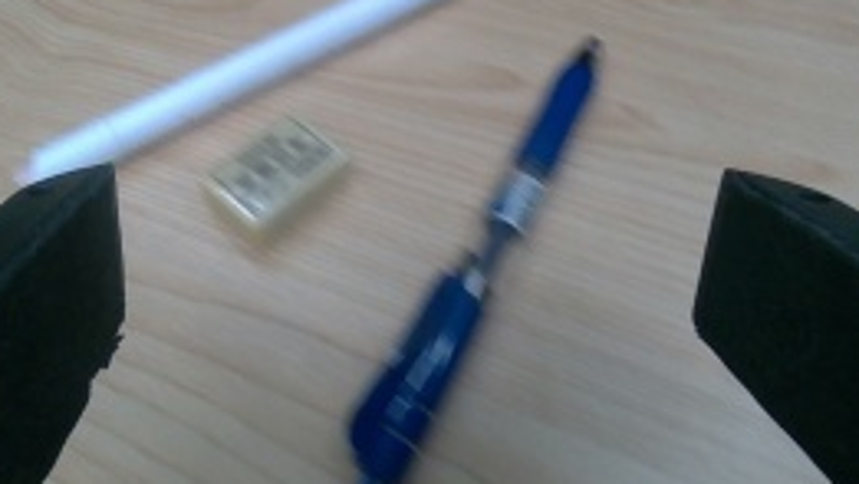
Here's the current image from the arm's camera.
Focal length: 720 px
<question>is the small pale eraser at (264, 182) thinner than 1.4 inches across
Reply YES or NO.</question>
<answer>YES</answer>
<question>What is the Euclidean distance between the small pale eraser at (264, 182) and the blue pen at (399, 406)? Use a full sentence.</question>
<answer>The distance from the small pale eraser at (264, 182) to the blue pen at (399, 406) is 2.5 inches.</answer>
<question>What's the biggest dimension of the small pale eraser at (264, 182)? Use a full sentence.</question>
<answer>A ruler laid along the small pale eraser at (264, 182) would read about 1.3 inches.</answer>
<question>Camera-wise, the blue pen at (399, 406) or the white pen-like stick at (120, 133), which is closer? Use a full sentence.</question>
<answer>Depth-wise, of the blue pen at (399, 406) and the white pen-like stick at (120, 133), the nearer is the blue pen.</answer>
